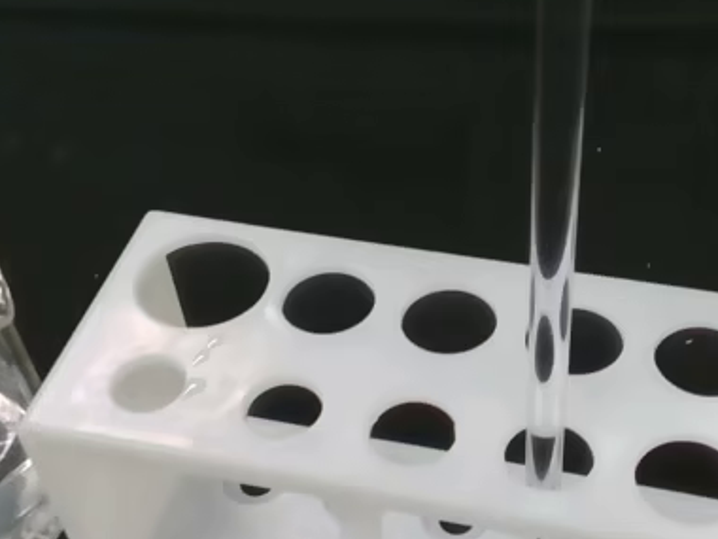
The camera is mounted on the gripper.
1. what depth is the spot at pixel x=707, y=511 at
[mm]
I'd say 217 mm.
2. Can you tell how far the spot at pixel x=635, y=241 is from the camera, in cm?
39.4 cm from the camera.
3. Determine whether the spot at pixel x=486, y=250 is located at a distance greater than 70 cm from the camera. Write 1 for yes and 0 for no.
0
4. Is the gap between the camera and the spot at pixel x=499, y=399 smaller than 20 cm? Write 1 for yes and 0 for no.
0
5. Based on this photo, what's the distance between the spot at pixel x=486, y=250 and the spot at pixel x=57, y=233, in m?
I get 0.151 m.
